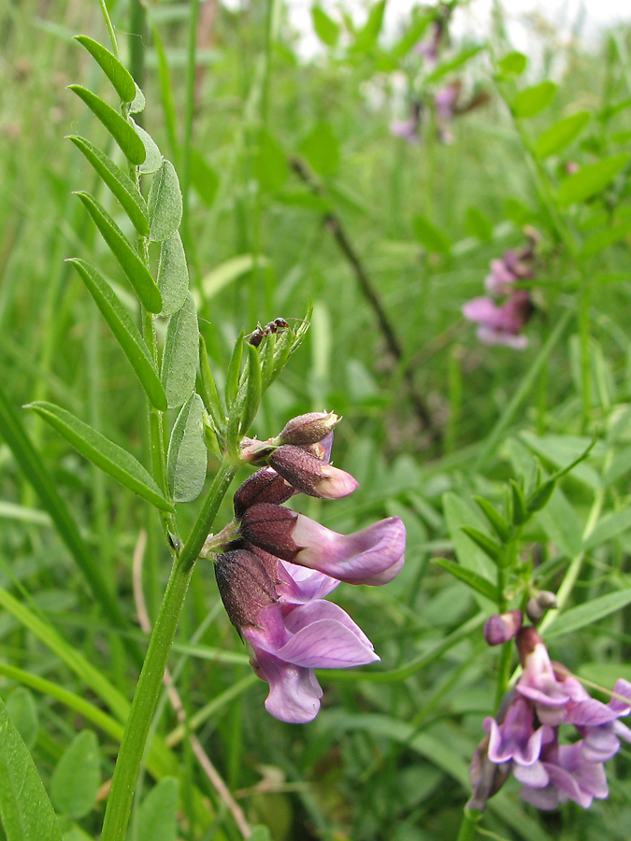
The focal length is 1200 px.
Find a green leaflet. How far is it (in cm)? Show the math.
Pixel: (122, 331)
Opposite edges: (78, 258), (165, 409)
Span in the image = sqrt((165 - 78)^2 + (409 - 258)^2) = 174 px
Actual span: about 1.4 cm
Distance = focal length * actual span / span in the image = 1200 * 1.4 / 174 = 9.7 cm
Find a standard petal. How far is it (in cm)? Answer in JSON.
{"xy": [352, 550], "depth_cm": 9.8}
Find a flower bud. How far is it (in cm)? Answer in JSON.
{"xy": [311, 473], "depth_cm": 9.7}
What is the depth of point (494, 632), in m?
0.116
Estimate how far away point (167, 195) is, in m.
0.098
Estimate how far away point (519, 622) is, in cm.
12.0
